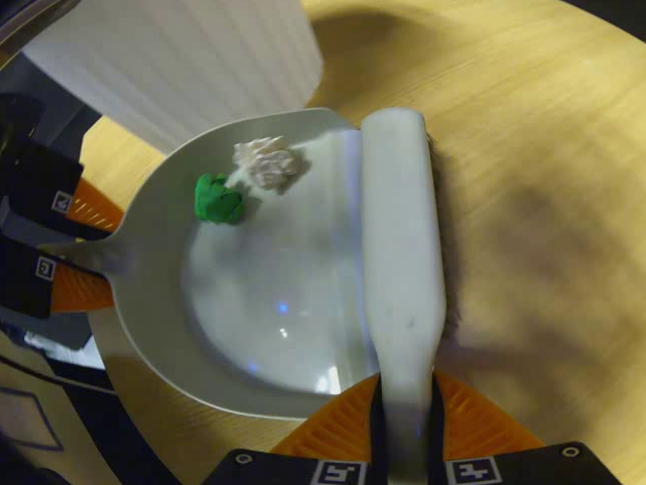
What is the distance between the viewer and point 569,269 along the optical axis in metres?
0.144

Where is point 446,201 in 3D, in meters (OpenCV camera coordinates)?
(0.076, -0.029, 0.186)

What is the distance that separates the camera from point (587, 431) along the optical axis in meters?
0.108

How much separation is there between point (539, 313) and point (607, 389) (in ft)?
0.244

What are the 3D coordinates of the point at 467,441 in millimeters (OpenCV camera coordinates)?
(41, 73, 77)

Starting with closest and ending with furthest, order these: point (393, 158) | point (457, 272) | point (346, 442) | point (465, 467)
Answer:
point (465, 467)
point (346, 442)
point (393, 158)
point (457, 272)

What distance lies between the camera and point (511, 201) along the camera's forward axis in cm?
17.0

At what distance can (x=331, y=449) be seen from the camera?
0.083m

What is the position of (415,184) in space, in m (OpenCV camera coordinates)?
(0.036, -0.026, 0.121)

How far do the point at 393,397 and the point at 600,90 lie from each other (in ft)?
0.943

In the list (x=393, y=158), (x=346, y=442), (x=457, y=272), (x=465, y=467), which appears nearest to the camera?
(x=465, y=467)

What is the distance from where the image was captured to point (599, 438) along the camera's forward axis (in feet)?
0.334

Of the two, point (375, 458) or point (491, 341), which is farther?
point (491, 341)

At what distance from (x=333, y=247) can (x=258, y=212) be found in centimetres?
6.1

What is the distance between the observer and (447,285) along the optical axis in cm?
17.1

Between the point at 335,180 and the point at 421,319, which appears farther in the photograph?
the point at 335,180

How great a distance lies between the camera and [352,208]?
0.195 m

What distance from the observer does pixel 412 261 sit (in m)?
0.113

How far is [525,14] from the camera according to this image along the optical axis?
0.675ft

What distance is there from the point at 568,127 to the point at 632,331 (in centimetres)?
16.5

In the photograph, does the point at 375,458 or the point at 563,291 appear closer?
the point at 375,458

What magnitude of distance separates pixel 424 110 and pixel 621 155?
15.3 centimetres

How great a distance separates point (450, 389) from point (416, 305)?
4.4cm
